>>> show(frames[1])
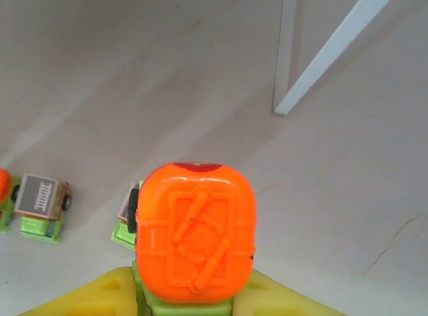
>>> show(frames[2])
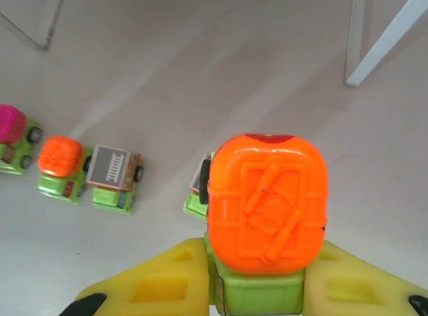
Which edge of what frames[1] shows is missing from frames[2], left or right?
Right.
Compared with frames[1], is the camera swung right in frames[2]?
No.
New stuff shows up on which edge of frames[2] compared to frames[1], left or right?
Left.
